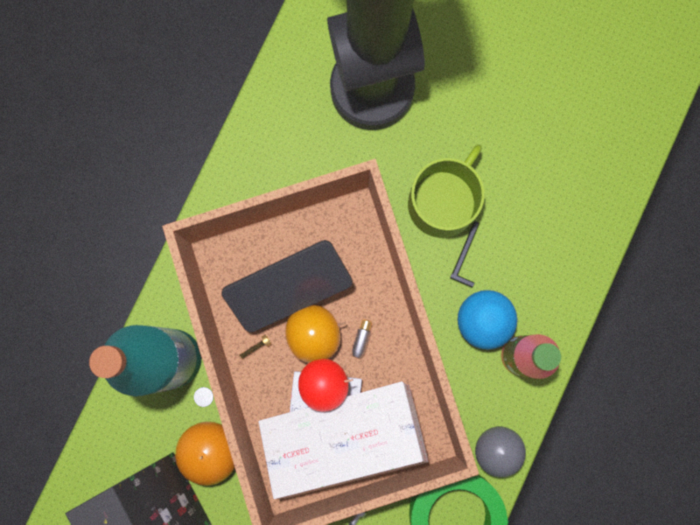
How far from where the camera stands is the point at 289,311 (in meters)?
1.061

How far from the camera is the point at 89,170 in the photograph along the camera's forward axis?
5.984ft

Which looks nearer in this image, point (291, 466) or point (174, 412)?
point (291, 466)

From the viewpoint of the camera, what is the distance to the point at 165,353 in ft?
3.005

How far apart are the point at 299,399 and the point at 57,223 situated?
0.957 m

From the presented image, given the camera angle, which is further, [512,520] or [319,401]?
[512,520]

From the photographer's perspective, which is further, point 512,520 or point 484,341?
point 512,520

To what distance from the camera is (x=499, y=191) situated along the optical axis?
44.47 inches

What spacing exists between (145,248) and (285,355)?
0.795 metres

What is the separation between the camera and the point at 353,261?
1118mm

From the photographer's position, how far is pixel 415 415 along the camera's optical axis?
1.019m

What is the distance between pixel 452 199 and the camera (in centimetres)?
112.5

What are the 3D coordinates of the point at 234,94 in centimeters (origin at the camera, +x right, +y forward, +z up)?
(-24.6, 183.9, 35.8)

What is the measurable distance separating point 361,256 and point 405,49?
292 mm

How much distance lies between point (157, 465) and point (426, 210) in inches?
18.02

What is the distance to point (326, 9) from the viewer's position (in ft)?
3.789

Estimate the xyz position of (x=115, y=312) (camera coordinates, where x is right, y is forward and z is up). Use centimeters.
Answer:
(-48.5, 179.4, -10.4)
